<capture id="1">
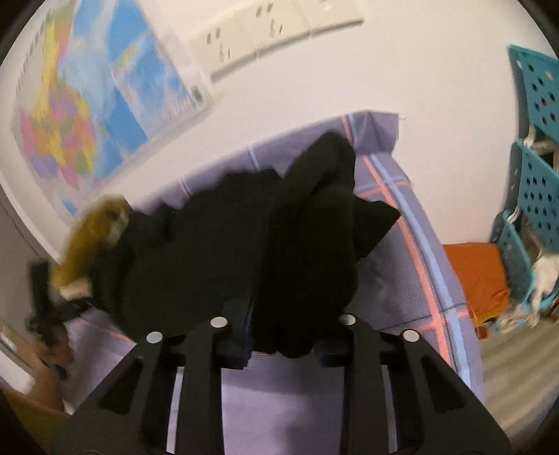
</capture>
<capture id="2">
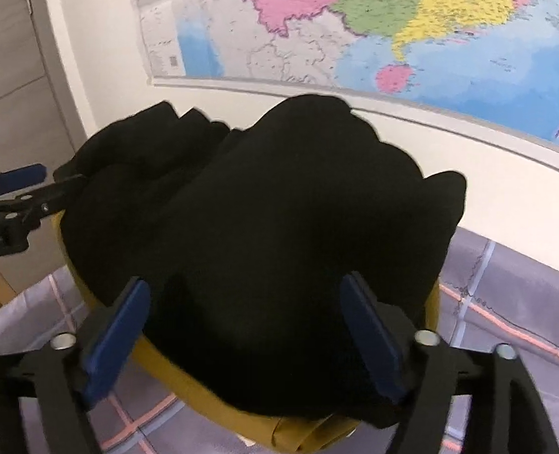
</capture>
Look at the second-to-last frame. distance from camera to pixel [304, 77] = 0.269 m.
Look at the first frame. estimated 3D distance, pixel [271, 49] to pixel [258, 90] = 0.076 m.
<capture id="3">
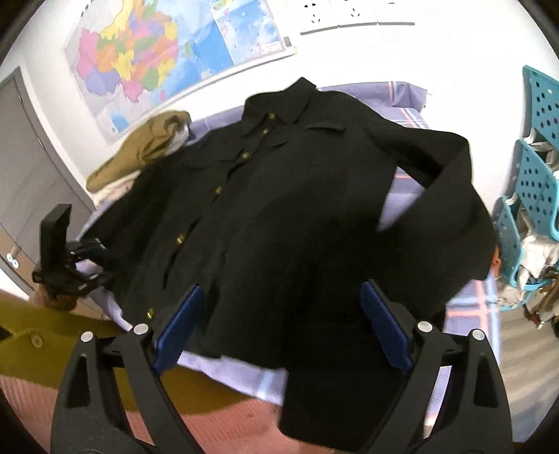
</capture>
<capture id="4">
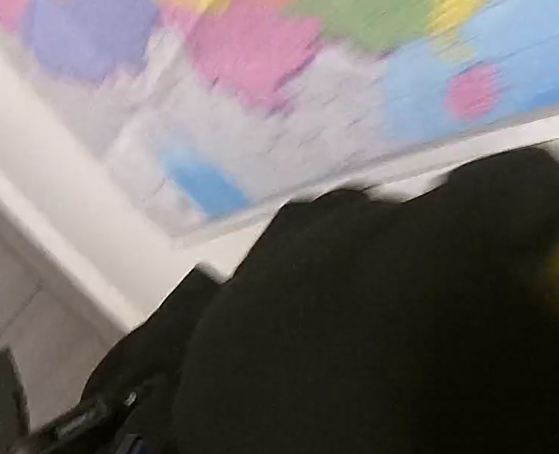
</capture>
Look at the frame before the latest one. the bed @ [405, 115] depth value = 0.291 m.
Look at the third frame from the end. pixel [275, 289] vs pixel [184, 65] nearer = Pixel [275, 289].
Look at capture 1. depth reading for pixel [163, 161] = 0.385 m.
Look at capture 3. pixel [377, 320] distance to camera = 0.086 m.
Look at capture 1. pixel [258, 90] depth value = 0.296 m.
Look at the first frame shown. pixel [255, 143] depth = 0.338 m.
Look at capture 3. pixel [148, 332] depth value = 0.063 m.
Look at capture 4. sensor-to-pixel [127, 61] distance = 0.423 m.
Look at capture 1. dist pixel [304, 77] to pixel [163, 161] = 0.319 m.
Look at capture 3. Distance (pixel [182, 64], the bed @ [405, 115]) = 0.571 m.
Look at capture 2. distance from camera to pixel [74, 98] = 0.967 m.
